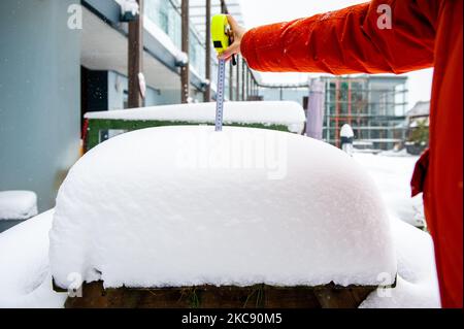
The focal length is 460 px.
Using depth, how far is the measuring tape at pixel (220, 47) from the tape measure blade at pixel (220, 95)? That's roughly 100 mm.
